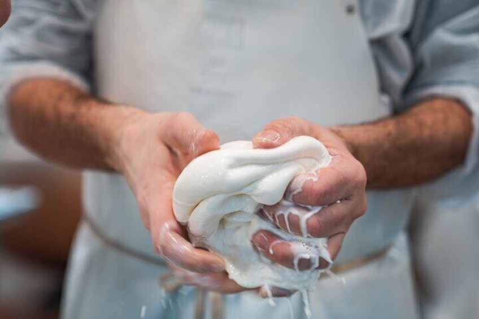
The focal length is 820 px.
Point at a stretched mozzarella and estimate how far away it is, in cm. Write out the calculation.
Location: (238, 202)
Edges: (221, 146), (289, 288)
Span in the image = sqrt((289 - 221)**2 + (288 - 146)**2) = 157 px
True span ~ 12.5 cm
Depth = focal length * true span / span in the image = 820 * 12.5 / 157 = 65.3 cm
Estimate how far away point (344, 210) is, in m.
0.66
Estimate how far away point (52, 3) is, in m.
0.95
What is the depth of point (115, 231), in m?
0.94
